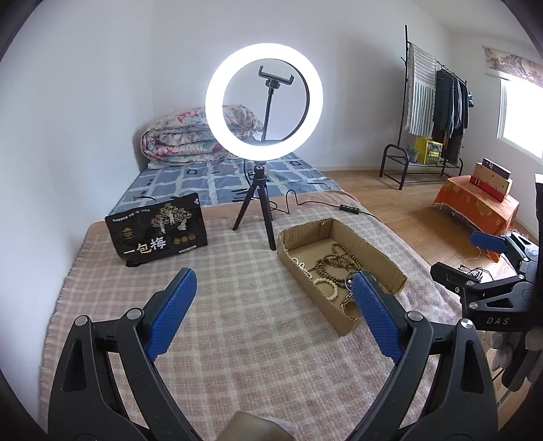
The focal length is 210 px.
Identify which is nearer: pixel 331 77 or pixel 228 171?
pixel 228 171

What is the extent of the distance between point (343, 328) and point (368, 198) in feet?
4.713

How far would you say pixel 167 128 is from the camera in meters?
0.990

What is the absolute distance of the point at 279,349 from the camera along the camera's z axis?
289 millimetres

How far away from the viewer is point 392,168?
215.7 cm

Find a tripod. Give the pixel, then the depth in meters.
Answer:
(264, 199), 0.501 meters

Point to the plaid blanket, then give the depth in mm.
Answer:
[237,340], 301 mm

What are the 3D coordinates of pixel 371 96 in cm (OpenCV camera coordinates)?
(102.9, -121.4, 173.4)

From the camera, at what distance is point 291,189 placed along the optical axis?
851 mm

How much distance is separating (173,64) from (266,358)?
1.790 metres

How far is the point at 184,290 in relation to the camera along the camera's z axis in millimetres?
94

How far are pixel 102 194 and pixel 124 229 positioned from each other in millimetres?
427

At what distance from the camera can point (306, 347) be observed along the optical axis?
0.955 ft

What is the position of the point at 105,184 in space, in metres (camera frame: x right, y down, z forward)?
(-0.682, -0.122, 0.648)

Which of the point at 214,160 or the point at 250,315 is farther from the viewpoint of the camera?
the point at 214,160

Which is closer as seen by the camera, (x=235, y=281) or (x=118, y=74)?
(x=235, y=281)

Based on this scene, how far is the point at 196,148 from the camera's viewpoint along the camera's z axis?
112.8cm

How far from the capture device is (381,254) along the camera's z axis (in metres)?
0.400

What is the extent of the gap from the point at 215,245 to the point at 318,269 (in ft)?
0.855
